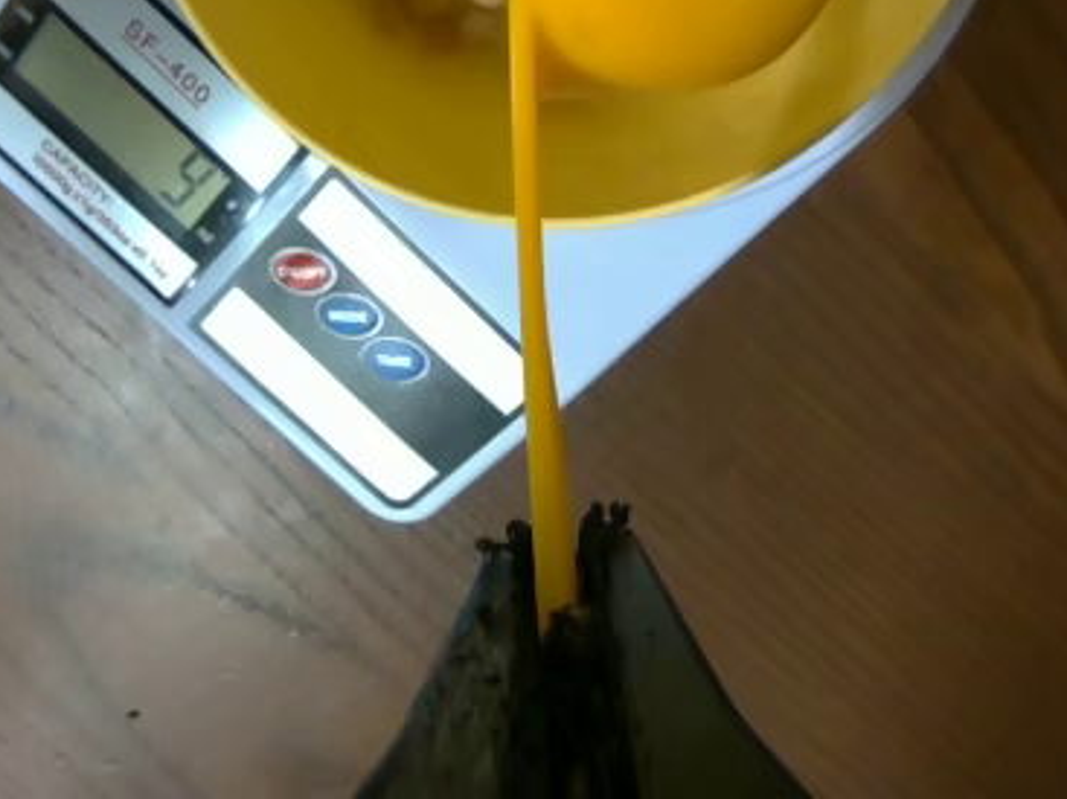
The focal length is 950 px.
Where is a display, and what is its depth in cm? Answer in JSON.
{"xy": [62, 68], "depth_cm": 20.2}
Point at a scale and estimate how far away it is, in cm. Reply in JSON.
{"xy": [332, 291], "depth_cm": 21.1}
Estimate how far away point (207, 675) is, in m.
0.27
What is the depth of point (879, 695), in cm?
25.1
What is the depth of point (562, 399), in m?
0.21
